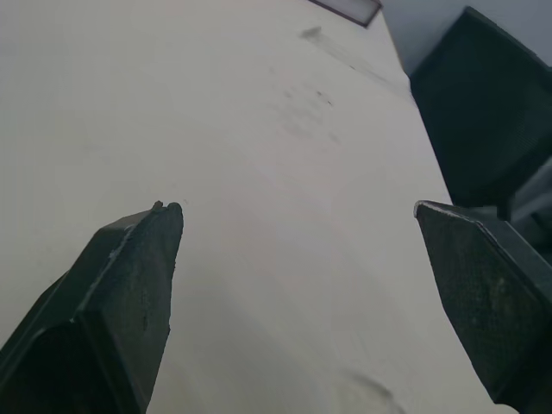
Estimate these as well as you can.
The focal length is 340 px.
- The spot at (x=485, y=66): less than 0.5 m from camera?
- no
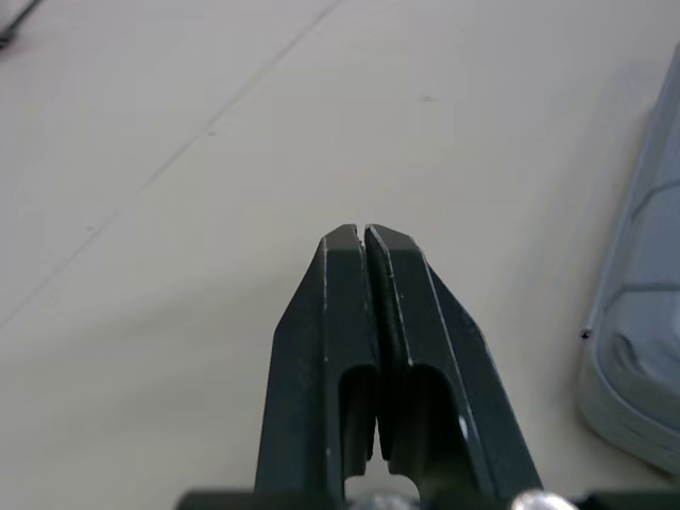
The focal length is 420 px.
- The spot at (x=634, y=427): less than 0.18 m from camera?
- yes
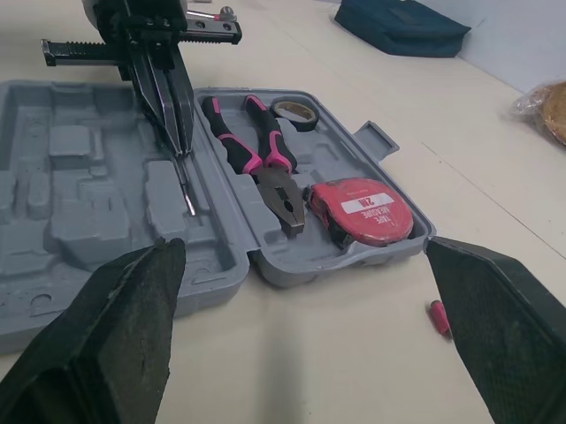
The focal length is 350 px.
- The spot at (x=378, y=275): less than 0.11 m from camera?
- no
